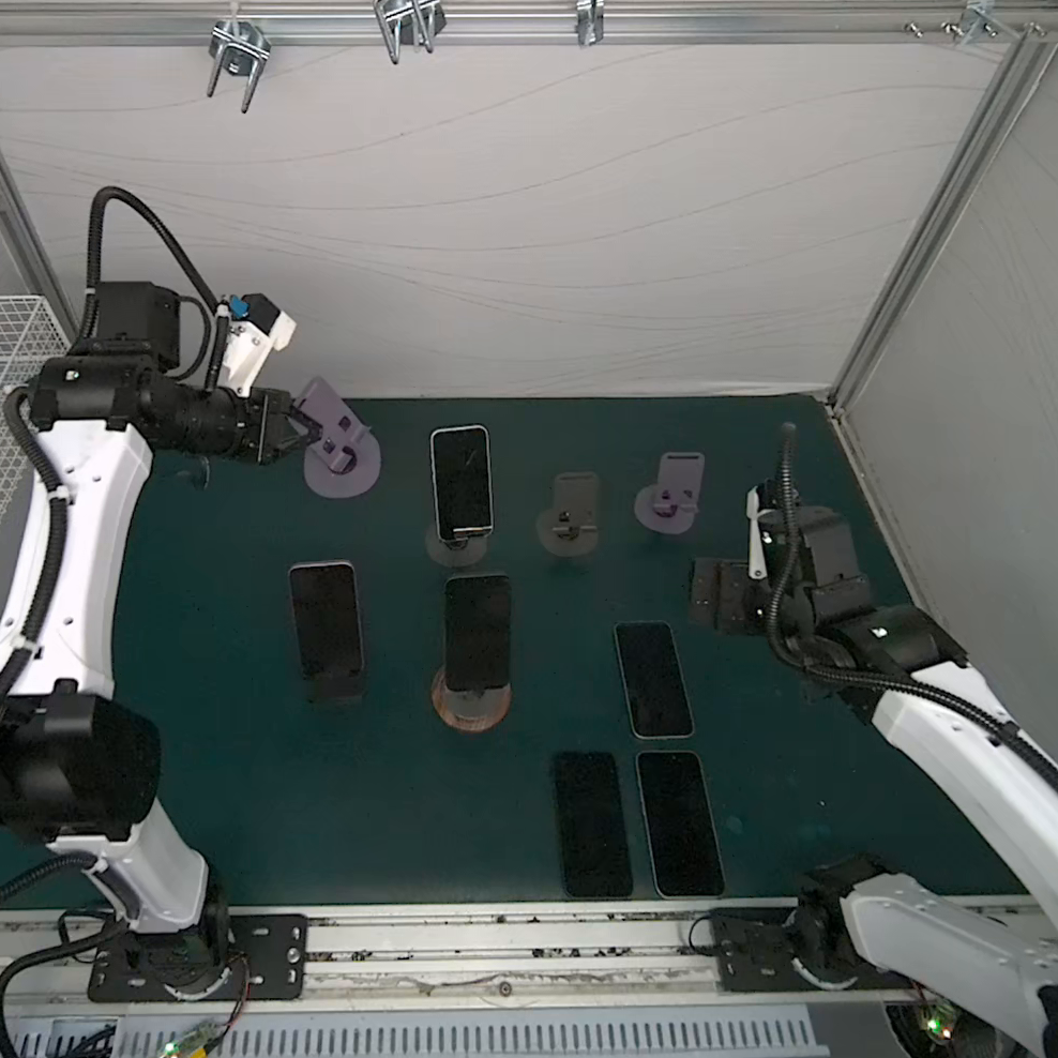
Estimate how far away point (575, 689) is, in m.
0.92
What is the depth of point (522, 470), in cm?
99.1
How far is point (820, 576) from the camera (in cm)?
60.4
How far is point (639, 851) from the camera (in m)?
0.82
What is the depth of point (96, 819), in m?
0.47
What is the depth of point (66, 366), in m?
0.54
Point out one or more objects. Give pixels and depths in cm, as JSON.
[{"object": "phone from grey stand", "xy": [676, 801], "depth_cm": 84.2}, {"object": "wooden round phone stand", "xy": [482, 713], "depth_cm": 90.8}, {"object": "metal clamp on crossbar", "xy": [241, 46], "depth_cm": 82.1}, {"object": "grey round phone stand", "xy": [568, 527], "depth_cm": 104.1}, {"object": "pink phone on black stand", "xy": [322, 592], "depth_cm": 83.1}, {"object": "small metal bracket", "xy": [591, 25], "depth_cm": 80.4}]
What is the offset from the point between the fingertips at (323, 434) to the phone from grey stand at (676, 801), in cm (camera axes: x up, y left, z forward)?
-39.1, -36.7, 7.9
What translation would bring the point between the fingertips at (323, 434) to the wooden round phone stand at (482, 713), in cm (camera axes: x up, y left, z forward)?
-31.7, -16.2, 14.5
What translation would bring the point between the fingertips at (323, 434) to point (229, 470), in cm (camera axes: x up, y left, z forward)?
-3.5, 7.0, -7.9
